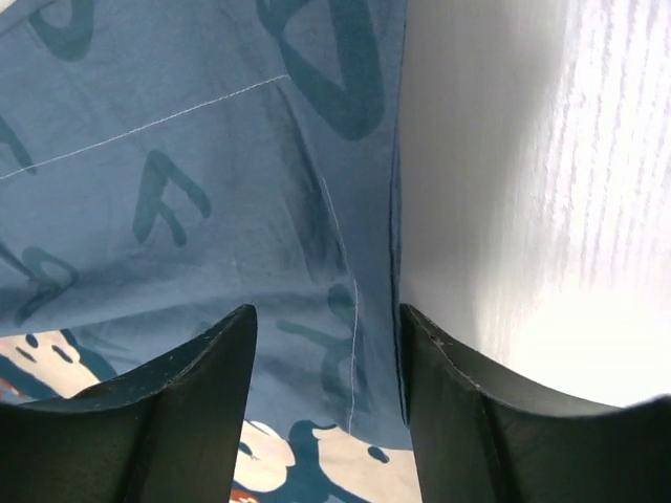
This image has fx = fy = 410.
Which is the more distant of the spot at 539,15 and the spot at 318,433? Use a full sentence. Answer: Of the spot at 539,15 and the spot at 318,433, the one sitting further away is the spot at 318,433.
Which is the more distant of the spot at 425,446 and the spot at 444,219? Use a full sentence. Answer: Of the spot at 425,446 and the spot at 444,219, the one sitting further away is the spot at 444,219.
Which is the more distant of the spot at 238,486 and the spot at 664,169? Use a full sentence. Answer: Of the spot at 238,486 and the spot at 664,169, the one sitting further away is the spot at 238,486.
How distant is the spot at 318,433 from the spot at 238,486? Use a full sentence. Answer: The straight-line distance between the spot at 238,486 and the spot at 318,433 is 156 millimeters.
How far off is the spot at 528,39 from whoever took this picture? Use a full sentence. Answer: As far as I can tell, the spot at 528,39 is 108 millimeters from the camera.
